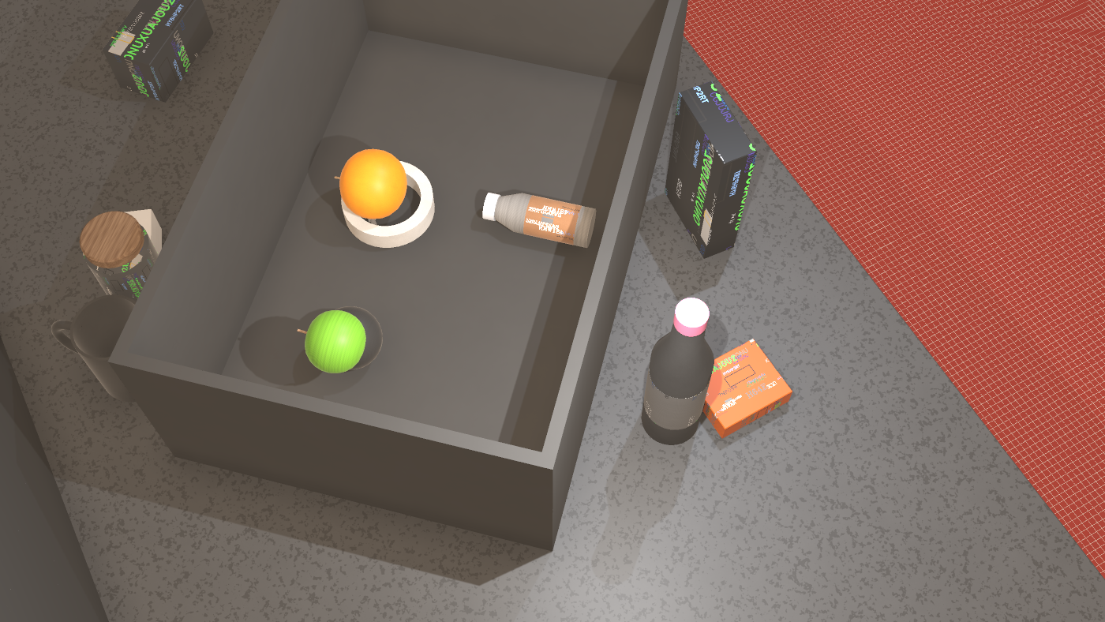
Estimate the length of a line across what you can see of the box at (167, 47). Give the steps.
Real size ≈ 9.0 cm
Endpoints: (125, 19), (191, 64)
Size in pixels = √((191 - 125)² + (64 - 19)²) = 80 px
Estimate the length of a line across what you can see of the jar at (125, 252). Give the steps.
Real size ≈ 6.5 cm
Endpoints: (93, 273), (149, 238)
Size in pixels = √((149 - 93)² + (273 - 238)²) = 66 px
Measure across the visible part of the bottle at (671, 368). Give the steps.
Real size ≈ 5.7 cm
Endpoints: (650, 363), (710, 378)
Size in pixels = √((710 - 650)² + (378 - 363)²) = 62 px
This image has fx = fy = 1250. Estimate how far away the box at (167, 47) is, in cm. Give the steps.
Depth = focal length × real size / size in pixels = 1250 × 9.0 / 80 = 140.6 cm
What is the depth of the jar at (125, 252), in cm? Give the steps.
Depth = focal length × real size / size in pixels = 1250 × 6.5 / 66 = 123.1 cm
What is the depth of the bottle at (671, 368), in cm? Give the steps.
Depth = focal length × real size / size in pixels = 1250 × 5.7 / 62 = 114.9 cm
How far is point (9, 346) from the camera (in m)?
1.338
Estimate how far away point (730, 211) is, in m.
1.322
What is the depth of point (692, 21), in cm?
254.2
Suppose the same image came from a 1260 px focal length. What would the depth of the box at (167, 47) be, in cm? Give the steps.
Depth = focal length × real size / size in pixels = 1260 × 9.0 / 80 = 141.8 cm
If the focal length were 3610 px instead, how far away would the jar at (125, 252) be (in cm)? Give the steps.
Depth = focal length × real size / size in pixels = 3610 × 6.5 / 66 = 355.5 cm
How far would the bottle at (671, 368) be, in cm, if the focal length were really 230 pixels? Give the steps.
Depth = focal length × real size / size in pixels = 230 × 5.7 / 62 = 21.1 cm
